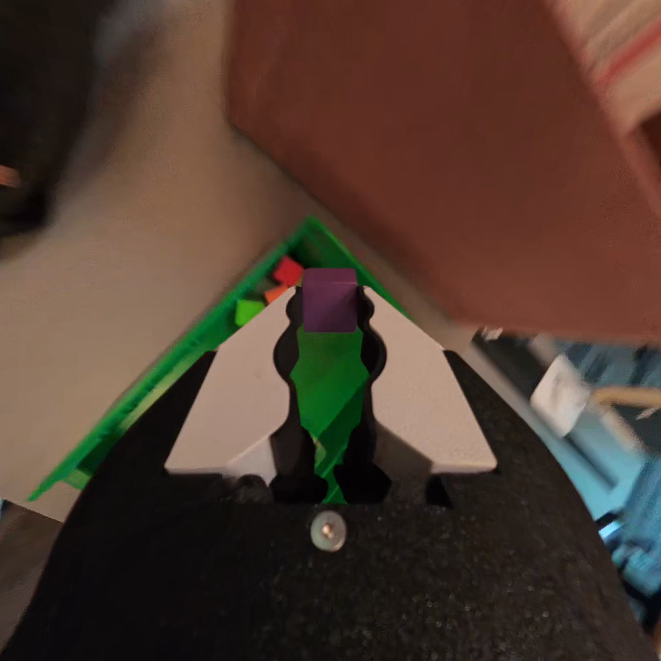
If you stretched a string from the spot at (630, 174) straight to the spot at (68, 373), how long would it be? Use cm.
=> 41.7 centimeters.
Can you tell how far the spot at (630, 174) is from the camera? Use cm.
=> 12.8 centimeters.
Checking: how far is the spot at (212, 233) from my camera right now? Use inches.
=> 12.4 inches.
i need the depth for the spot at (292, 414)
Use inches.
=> 3.0 inches.
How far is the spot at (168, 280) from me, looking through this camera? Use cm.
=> 30.5 centimeters.
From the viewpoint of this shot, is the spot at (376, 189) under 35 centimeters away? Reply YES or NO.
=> YES.
